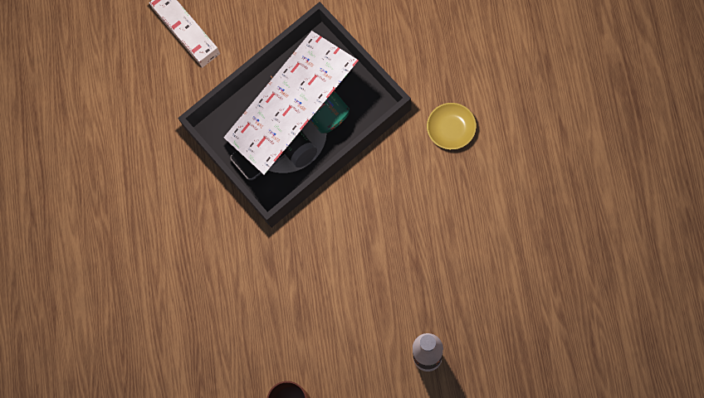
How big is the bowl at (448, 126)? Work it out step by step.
Physical size ≈ 10.4 cm
Edges: (427, 126), (475, 126)
Apparent size = 475 − 427 = 48 px
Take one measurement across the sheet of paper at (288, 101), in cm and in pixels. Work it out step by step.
Physical size ≈ 29.6 cm
Edges: (244, 155), (335, 45)
Apparent size = √((335 − 244)² + (155 − 45)²) = 143 px
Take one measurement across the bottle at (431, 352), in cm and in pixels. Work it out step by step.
Physical size ≈ 5.8 cm
Edges: (413, 352), (442, 352)
Apparent size = 442 − 413 = 29 px
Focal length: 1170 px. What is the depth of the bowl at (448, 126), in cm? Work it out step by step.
Depth = focal length × physical size ÷ apparent size = 1170 × 10.4 ÷ 48 = 253.5 cm
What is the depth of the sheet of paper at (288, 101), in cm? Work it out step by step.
Depth = focal length × physical size ÷ apparent size = 1170 × 29.6 ÷ 143 = 242.2 cm
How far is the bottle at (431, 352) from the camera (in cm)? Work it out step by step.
Depth = focal length × physical size ÷ apparent size = 1170 × 5.8 ÷ 29 = 234.0 cm
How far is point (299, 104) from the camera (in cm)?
238.5
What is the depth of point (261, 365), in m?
2.424
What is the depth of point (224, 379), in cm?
242.2
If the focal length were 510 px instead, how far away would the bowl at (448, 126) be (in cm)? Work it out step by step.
Depth = focal length × physical size ÷ apparent size = 510 × 10.4 ÷ 48 = 110.5 cm
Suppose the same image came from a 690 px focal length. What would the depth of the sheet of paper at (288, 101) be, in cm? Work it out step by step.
Depth = focal length × physical size ÷ apparent size = 690 × 29.6 ÷ 143 = 142.8 cm
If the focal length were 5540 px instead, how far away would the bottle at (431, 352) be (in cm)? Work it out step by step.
Depth = focal length × physical size ÷ apparent size = 5540 × 5.8 ÷ 29 = 1108.0 cm
